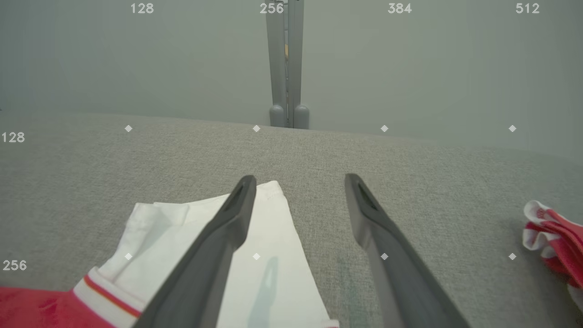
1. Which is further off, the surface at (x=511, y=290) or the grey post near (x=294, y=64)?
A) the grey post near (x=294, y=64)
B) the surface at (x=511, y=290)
A
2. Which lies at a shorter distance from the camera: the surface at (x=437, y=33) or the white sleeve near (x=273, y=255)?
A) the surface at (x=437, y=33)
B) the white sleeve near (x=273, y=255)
B
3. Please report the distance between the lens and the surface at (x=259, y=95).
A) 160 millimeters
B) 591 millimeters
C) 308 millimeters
B
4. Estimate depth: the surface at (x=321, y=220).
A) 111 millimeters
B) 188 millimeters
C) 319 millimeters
B
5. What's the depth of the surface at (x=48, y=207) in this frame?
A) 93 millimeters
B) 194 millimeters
B
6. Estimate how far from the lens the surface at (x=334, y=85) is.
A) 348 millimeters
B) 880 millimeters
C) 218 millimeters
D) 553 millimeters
D
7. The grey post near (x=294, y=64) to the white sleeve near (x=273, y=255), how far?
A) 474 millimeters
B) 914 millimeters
A
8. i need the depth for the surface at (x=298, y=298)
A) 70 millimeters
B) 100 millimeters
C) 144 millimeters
C
